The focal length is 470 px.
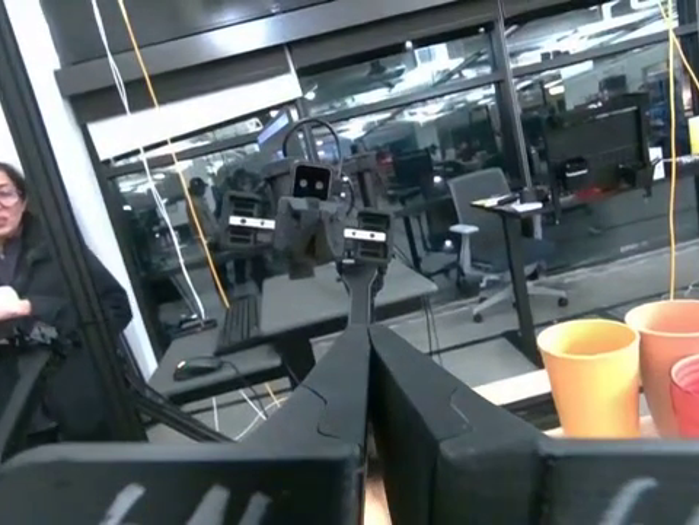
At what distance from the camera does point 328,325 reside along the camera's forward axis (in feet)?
3.872

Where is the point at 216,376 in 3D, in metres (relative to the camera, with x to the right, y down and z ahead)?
(-0.339, 0.290, 1.178)

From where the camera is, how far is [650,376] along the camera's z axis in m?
0.460

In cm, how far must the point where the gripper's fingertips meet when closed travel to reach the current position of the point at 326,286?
135.5

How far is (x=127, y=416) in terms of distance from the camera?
70.3 cm

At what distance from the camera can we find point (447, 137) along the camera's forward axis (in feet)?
12.552

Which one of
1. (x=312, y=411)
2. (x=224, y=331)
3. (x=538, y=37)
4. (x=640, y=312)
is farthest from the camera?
(x=538, y=37)

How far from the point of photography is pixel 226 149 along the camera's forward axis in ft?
11.695

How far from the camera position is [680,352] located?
431 mm

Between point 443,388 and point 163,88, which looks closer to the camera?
point 443,388

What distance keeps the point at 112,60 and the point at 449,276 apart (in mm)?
3018

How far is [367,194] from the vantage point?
1.643 meters

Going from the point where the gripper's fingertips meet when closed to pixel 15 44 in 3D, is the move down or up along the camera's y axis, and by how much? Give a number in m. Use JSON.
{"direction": "up", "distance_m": 0.318}

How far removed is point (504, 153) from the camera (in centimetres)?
385.1

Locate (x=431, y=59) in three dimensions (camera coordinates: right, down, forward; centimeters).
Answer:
(63.3, -157.7, 369.6)

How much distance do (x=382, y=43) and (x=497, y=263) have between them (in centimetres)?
181.3

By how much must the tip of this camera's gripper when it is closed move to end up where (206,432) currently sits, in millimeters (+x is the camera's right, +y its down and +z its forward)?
(-235, 253, 632)

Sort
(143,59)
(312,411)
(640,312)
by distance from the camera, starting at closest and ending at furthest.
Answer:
(312,411)
(640,312)
(143,59)

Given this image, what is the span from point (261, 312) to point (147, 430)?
0.632 metres

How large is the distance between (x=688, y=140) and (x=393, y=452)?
10.996 ft

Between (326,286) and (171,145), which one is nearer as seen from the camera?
(326,286)

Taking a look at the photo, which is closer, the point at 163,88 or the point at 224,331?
the point at 224,331

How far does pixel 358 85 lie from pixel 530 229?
1.727 meters

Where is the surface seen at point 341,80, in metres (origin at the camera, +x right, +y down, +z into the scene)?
(-0.067, -1.403, 3.656)

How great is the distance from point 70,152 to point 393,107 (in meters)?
2.444

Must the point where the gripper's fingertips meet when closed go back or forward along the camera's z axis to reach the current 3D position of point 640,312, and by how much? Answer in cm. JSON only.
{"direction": "forward", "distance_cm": 38.3}

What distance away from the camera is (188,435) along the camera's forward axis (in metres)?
0.740
